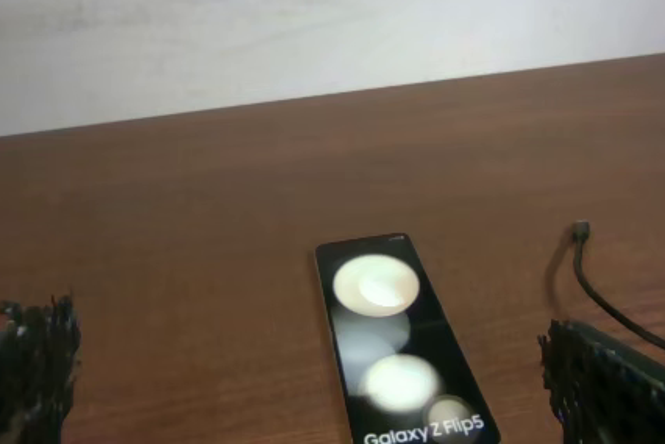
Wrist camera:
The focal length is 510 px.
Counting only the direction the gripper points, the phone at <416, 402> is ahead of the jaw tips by 4.4 in.
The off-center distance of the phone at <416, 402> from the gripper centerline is 2.0 in to the right.
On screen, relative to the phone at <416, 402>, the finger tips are higher.
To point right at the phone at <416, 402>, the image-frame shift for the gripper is down.
